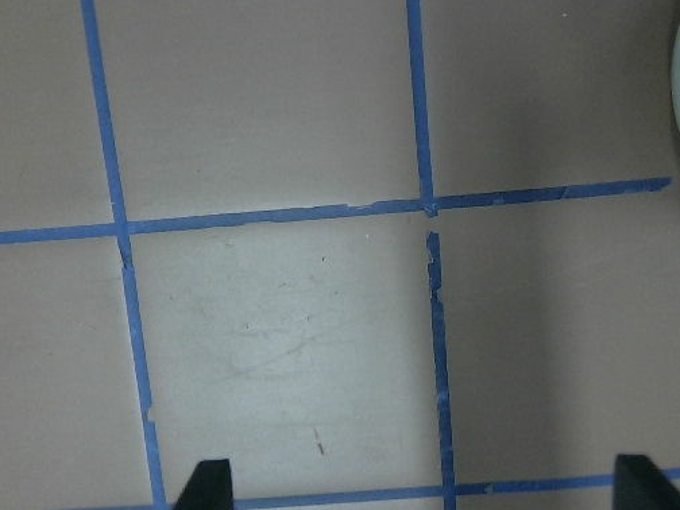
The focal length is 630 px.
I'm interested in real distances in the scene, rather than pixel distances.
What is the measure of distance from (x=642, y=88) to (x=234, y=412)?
1.317 feet

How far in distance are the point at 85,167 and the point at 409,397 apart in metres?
0.308

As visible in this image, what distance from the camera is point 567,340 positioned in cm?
48.5

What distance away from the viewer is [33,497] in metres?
0.532

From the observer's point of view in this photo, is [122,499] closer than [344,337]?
No

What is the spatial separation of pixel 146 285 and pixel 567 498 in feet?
1.248

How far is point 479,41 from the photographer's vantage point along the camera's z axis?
0.453m

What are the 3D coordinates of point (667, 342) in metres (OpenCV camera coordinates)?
(0.257, 0.068, 0.481)

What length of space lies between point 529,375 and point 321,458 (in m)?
0.180

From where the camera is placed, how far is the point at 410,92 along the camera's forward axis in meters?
0.462

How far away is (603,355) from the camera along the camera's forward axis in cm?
48.6

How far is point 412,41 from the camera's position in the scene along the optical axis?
45.6 cm

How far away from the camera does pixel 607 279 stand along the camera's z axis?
18.73 inches

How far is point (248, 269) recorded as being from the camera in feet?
1.608

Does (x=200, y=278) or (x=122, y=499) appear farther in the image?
(x=122, y=499)

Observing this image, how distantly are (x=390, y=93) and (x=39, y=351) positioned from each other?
0.343 m

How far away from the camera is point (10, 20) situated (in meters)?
0.470

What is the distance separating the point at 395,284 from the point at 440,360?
0.072 m

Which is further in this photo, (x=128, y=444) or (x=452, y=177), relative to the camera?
(x=128, y=444)

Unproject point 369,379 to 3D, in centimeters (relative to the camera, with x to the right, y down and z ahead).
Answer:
(2.3, 10.0, 49.9)

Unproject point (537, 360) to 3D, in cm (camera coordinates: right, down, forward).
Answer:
(15.6, 8.4, 48.9)
